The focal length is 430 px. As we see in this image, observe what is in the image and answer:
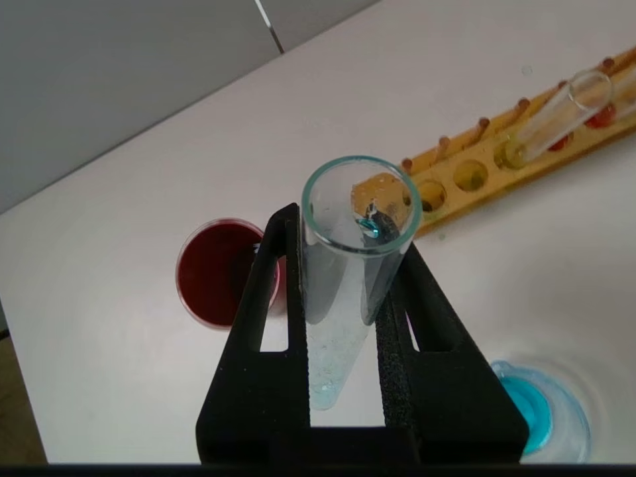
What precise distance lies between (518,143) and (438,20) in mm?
188

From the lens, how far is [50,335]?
0.433 m

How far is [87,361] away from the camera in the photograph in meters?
0.423

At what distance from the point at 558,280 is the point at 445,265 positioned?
0.295 feet

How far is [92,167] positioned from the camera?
45.0 cm

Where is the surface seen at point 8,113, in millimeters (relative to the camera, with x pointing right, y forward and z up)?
(-253, 333, 102)

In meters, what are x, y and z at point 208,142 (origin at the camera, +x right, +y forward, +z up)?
(-0.112, 0.431, 0.099)

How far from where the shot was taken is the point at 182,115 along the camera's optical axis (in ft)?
1.441

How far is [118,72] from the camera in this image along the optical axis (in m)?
0.347

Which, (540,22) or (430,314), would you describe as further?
(540,22)

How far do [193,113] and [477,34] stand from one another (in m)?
0.286

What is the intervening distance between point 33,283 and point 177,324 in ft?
0.583

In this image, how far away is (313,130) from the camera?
41.4cm

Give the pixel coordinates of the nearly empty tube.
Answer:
[341,279]

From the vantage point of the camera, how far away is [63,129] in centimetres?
38.1

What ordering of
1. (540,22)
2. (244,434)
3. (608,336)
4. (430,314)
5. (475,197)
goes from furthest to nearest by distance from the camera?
(540,22) > (608,336) > (475,197) > (430,314) > (244,434)

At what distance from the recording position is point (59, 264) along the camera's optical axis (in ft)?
1.452
